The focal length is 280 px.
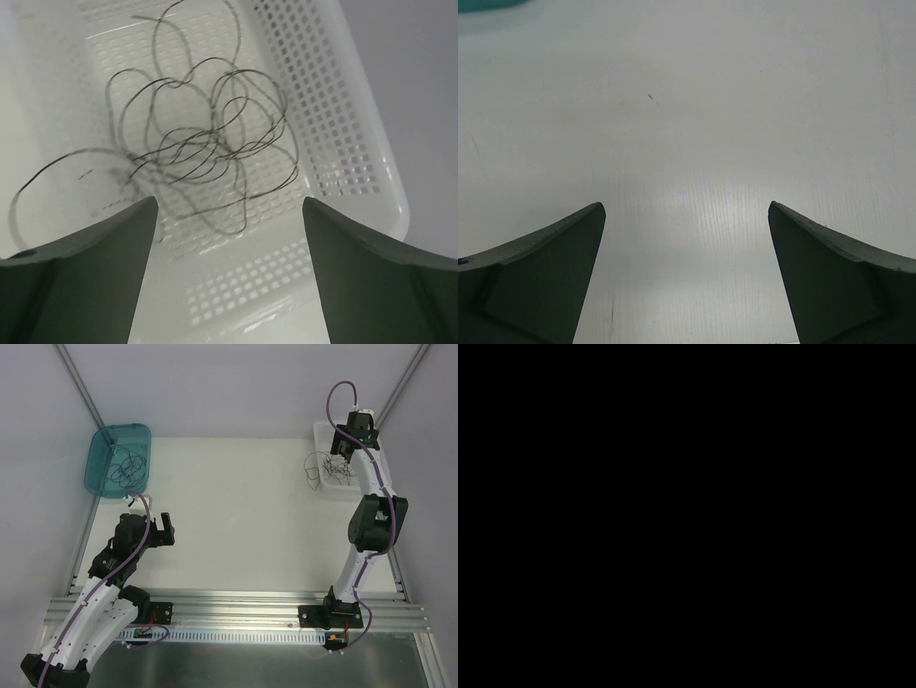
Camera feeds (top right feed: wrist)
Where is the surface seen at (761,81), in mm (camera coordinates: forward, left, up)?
(325, -85, 110)

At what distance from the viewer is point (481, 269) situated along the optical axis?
0.064 metres

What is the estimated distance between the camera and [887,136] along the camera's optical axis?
338mm

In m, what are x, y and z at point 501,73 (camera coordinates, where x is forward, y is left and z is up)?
(0.290, 0.195, 0.107)

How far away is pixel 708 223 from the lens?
0.298 meters

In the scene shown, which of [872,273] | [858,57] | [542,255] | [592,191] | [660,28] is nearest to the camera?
[872,273]

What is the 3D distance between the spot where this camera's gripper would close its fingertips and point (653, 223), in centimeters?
14.9

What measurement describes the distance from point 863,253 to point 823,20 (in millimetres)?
362

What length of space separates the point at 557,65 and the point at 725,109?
0.188m

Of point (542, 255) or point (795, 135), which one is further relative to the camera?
point (795, 135)

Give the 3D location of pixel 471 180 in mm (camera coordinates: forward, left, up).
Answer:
(275, 214, -4)

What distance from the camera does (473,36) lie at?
0.290m

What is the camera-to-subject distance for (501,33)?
294mm

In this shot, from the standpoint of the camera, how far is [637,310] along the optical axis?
279mm

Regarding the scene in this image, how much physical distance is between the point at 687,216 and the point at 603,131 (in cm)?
12.5

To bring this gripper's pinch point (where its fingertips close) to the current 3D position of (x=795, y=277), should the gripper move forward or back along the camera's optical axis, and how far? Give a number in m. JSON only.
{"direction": "back", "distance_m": 0.035}

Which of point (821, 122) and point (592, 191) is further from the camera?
point (821, 122)

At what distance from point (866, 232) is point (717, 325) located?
0.653 feet

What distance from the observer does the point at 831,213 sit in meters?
0.316

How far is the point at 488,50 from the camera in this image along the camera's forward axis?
0.291 m

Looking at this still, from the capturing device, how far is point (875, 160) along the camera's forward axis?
33.1 cm

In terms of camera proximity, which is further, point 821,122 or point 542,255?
point 821,122

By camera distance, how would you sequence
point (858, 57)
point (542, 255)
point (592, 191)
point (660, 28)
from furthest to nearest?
point (858, 57) → point (660, 28) → point (592, 191) → point (542, 255)

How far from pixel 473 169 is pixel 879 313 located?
336mm

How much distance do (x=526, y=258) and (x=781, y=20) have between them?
37.0 centimetres

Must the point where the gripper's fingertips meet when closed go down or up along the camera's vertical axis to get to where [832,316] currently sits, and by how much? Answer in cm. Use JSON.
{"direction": "down", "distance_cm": 2.6}

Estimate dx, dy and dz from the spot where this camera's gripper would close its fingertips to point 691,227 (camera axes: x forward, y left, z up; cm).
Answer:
(14.5, -0.5, -3.6)
